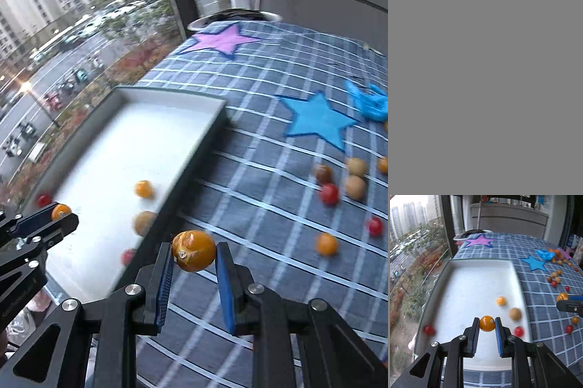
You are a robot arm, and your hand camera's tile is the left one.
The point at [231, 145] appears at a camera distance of twenty-five centimetres.
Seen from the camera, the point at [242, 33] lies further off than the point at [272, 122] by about seventeen centimetres.
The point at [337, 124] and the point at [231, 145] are sixteen centimetres apart.
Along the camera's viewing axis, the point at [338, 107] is twenty-five centimetres out.
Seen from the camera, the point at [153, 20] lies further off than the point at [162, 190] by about one hundred ninety-four centimetres.
